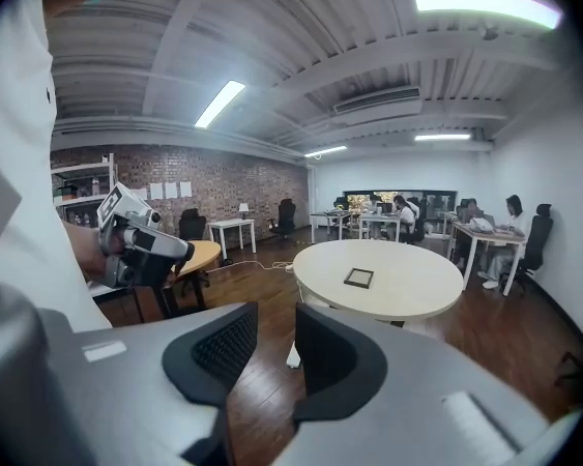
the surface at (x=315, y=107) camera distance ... 2.141 m
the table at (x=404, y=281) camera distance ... 0.552 m
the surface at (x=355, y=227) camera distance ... 4.001 m
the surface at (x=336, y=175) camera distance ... 4.325 m
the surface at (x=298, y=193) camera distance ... 4.518 m
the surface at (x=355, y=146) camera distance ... 3.523 m
